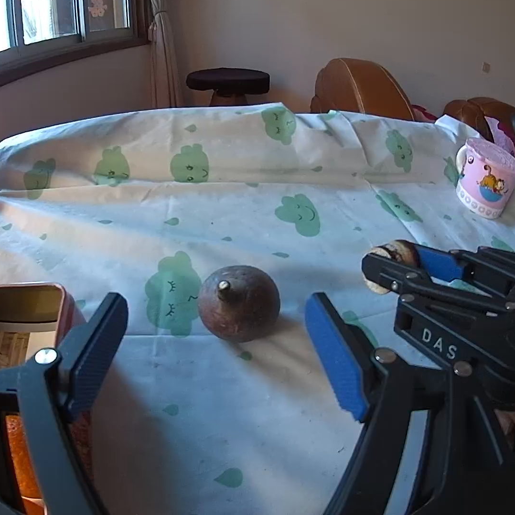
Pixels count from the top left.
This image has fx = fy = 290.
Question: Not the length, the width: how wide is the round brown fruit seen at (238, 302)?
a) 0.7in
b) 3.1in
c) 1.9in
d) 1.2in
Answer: c) 1.9in

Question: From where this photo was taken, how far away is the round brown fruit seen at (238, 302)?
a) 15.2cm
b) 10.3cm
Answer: a) 15.2cm

